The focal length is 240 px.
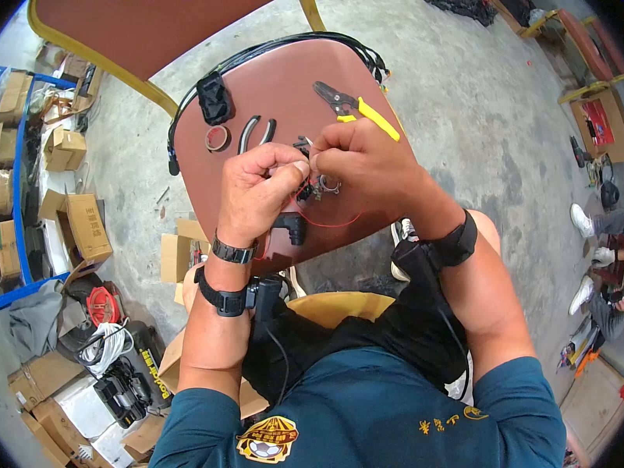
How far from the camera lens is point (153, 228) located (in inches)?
36.56

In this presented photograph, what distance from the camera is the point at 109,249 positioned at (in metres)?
0.978

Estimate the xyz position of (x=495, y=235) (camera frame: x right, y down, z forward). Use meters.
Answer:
(0.267, 0.000, 0.274)

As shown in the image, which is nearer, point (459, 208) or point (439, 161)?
point (459, 208)

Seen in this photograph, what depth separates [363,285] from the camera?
76.0cm

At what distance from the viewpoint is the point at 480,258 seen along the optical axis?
212 millimetres

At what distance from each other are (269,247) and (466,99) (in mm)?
941

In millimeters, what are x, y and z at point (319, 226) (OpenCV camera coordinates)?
(11, -11, 359)

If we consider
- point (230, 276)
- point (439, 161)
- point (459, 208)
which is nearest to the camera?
point (459, 208)

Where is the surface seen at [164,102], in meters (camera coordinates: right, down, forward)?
(-0.315, -0.288, 0.388)

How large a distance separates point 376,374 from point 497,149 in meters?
0.942

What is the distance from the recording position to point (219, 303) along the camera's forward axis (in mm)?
264

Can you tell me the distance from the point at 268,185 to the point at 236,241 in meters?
0.069

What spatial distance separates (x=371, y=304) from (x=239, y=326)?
14.33 inches

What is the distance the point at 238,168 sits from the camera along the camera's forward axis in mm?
218

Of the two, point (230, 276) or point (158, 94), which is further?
point (158, 94)

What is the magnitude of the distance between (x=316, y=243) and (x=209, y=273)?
17.5 cm

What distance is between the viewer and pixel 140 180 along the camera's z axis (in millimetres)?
909

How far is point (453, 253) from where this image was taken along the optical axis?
8.72 inches

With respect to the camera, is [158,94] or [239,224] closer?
[239,224]

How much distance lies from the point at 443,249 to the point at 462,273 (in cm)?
3.8

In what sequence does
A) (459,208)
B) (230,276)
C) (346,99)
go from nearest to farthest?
(459,208) → (230,276) → (346,99)

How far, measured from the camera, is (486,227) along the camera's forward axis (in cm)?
27.8
